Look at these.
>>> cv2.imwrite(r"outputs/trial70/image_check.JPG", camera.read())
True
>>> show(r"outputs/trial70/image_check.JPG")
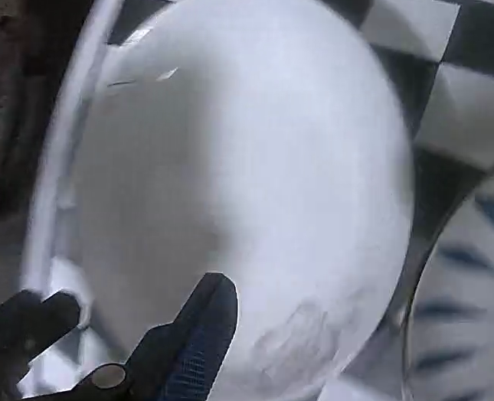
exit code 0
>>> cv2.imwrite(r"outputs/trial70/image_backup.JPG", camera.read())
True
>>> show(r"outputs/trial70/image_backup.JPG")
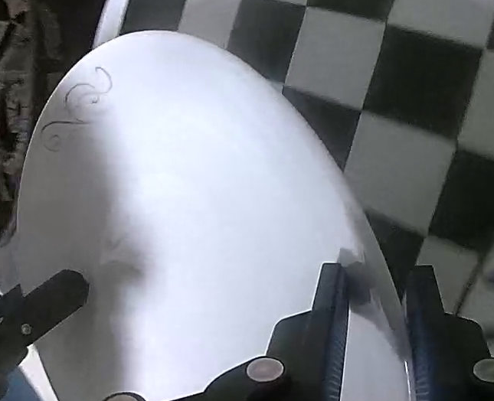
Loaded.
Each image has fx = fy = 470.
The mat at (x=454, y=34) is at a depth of 0.158 m.
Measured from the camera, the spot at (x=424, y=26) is 0.165 m away.
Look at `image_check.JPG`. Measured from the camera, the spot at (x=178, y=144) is 0.262 m away.
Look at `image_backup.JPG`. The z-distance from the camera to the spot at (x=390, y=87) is 0.177 m.
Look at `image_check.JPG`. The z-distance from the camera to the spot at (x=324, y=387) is 0.209 m.
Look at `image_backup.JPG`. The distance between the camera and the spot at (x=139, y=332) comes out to 0.206 m.
